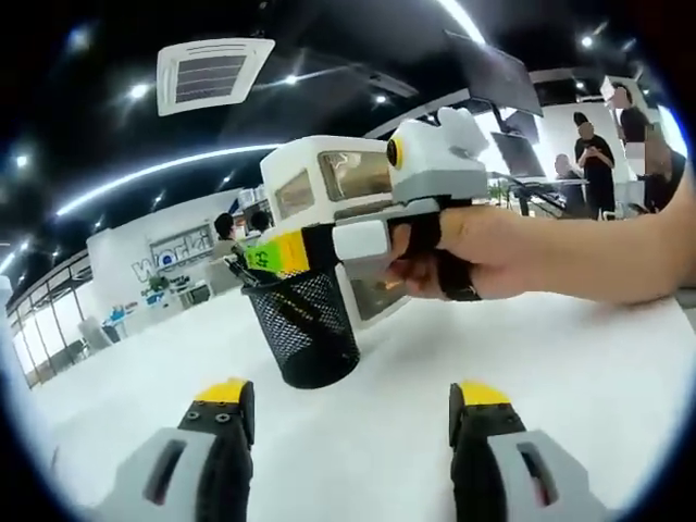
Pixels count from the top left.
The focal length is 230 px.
I'd like the distance from the camera to pixel (299, 308).
A: 17.1 centimetres
B: 29.7 centimetres
A: 17.1 centimetres

Which is the closer of the two, pixel (285, 349) or pixel (356, 259)?
A: pixel (285, 349)
B: pixel (356, 259)
B: pixel (356, 259)

Work out how far pixel (426, 369) is from the camera's viewpoint.
A: 16.8 centimetres
B: 34.5 centimetres
C: 8.2 centimetres
A: 16.8 centimetres

Can you estimate how far pixel (426, 369) is from pixel (461, 216)?
A: 17.6 centimetres
B: 26.0 centimetres
C: 11.8 centimetres
C: 11.8 centimetres

Range to pixel (485, 209)?
A: 21.3 centimetres
B: 13.2 centimetres
B: 13.2 centimetres

How much is the distance from pixel (285, 349) to pixel (356, 259)?
A: 10.2 centimetres
B: 21.5 centimetres
A: 10.2 centimetres

Please estimate how far pixel (299, 308) lies from pixel (485, 209).
A: 30.0 centimetres
B: 15.2 centimetres
C: 59.1 centimetres
B: 15.2 centimetres

